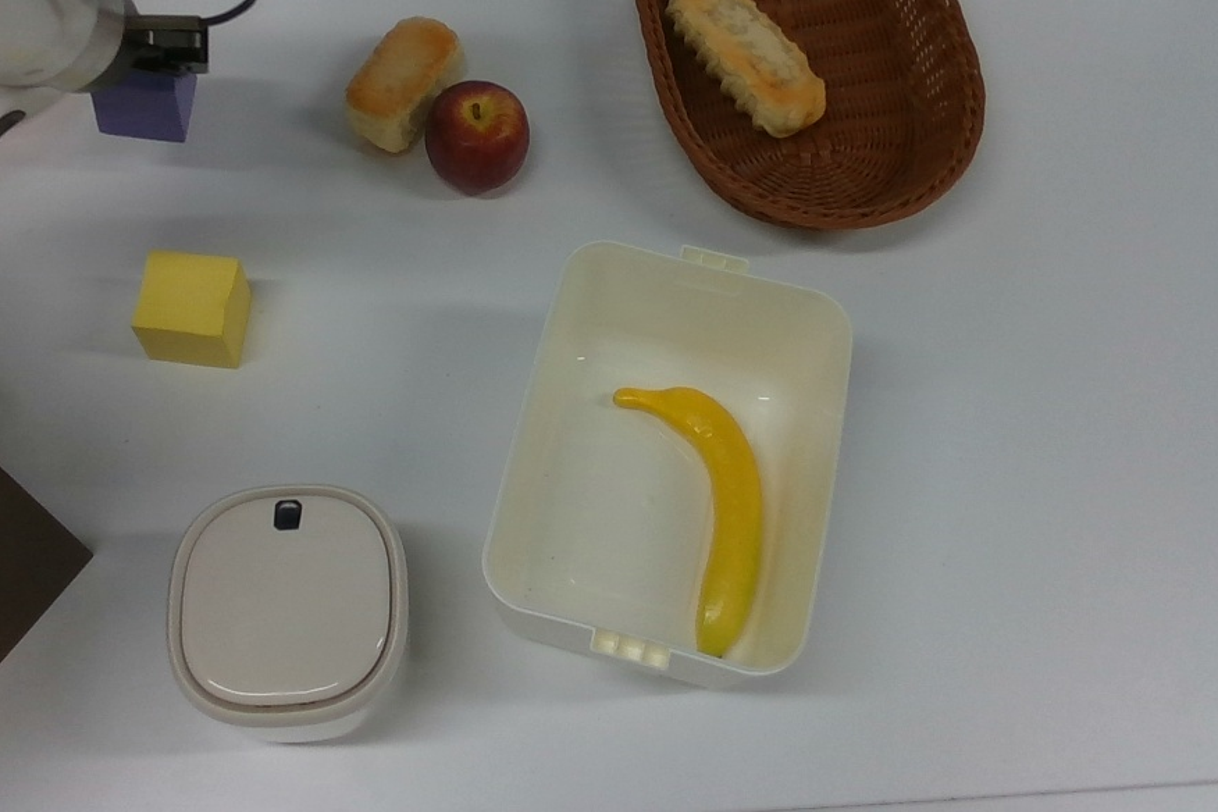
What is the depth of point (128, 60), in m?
0.73
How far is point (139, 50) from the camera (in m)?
0.76
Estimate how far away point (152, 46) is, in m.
0.76
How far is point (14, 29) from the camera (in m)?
0.56
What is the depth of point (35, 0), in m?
0.56
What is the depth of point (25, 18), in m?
0.56
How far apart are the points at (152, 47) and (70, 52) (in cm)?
13.1
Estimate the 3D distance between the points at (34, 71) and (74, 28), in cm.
3.2
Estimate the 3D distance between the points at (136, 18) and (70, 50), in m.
0.11
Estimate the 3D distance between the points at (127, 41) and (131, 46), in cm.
1.0
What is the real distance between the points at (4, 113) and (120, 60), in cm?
8.2
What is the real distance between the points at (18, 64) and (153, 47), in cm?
17.1
